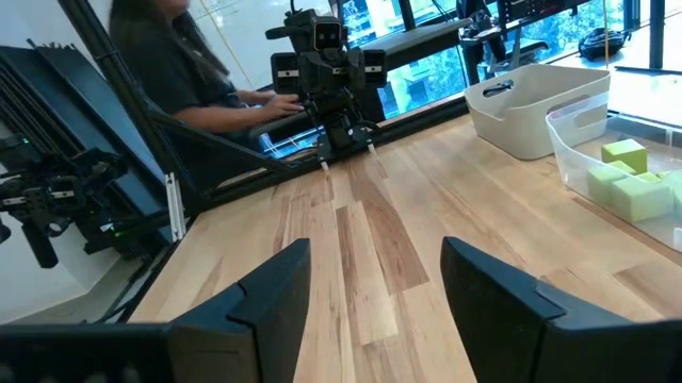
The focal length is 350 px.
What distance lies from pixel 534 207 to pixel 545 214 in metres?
0.017

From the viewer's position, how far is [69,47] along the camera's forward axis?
106.30 inches

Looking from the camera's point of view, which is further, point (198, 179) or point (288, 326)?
point (198, 179)

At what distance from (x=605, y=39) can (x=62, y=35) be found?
4834 millimetres

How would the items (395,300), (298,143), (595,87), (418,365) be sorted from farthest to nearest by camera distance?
(298,143) → (595,87) → (395,300) → (418,365)

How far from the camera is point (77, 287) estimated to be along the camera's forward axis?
2778 mm

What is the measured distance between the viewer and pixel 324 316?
0.351 m

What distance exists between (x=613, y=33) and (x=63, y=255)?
5392 millimetres

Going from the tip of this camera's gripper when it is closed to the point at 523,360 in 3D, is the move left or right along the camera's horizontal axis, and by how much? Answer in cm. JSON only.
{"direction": "right", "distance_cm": 2.3}

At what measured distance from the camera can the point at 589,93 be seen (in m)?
0.438

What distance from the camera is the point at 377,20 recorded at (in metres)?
2.884

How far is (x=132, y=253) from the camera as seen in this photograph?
10.443ft

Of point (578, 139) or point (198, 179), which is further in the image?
point (198, 179)

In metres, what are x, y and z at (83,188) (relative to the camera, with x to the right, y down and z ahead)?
(-0.544, -0.005, 0.704)

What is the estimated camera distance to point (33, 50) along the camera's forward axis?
2.418 metres

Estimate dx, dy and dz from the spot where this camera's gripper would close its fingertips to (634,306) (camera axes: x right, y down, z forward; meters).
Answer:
(0.198, 0.066, 0.139)

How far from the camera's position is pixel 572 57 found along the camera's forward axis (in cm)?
358.6

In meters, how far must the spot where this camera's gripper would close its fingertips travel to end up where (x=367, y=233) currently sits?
0.355

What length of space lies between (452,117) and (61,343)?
0.783 m

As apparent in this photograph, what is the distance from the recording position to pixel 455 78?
3.312m

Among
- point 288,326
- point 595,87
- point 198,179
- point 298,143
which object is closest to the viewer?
point 288,326

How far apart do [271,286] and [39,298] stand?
12.164 feet

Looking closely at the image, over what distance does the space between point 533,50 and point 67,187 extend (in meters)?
3.552

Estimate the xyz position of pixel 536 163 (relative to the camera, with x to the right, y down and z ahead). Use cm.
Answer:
(25.7, -3.8, 46.8)

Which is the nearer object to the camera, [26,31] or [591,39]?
[26,31]

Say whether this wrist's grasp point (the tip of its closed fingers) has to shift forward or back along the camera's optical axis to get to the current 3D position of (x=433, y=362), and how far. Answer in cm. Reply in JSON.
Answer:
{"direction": "forward", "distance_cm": 15.7}

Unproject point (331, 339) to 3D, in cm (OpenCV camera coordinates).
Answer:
(-1.5, 13.8, 31.9)
